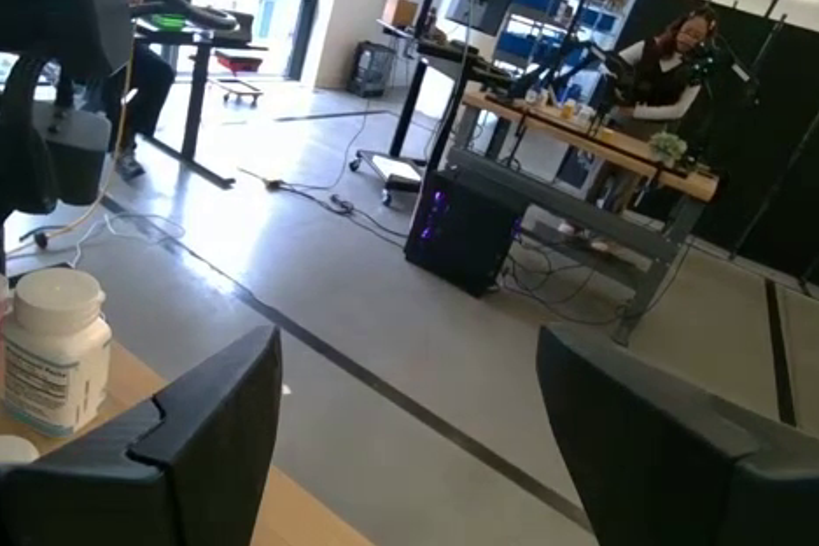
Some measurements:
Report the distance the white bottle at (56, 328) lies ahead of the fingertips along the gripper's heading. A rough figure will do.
6 inches
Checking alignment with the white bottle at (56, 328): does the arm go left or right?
Left
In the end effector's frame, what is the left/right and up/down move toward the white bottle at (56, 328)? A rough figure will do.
Left 6 inches; down 3 inches
